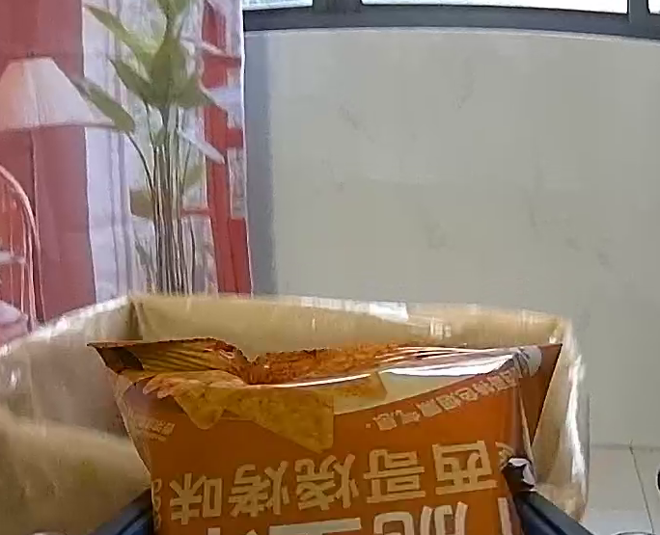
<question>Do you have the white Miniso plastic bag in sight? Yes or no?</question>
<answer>No</answer>
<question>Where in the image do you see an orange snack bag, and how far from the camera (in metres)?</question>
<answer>[343, 508], 0.1 m</answer>
